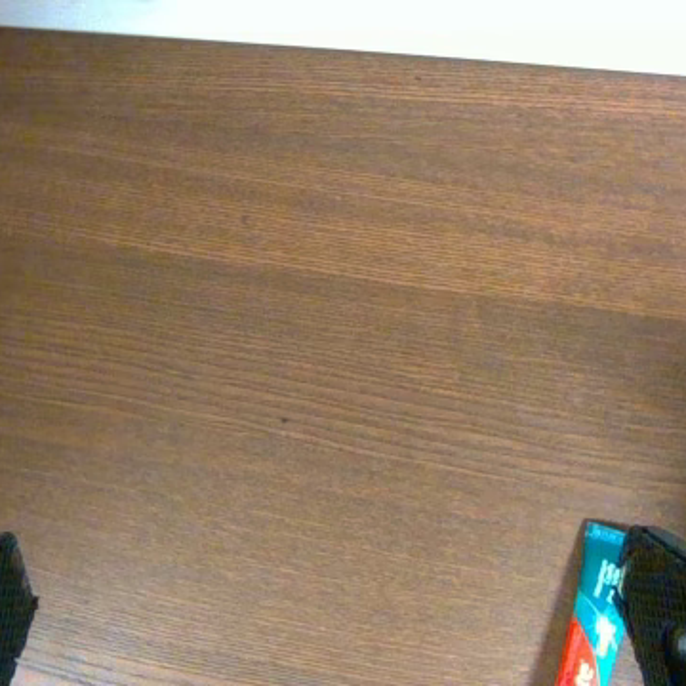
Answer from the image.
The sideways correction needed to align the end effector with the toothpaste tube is 5.6 inches to the right.
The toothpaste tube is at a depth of 12.7 inches.
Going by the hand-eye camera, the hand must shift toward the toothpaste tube down.
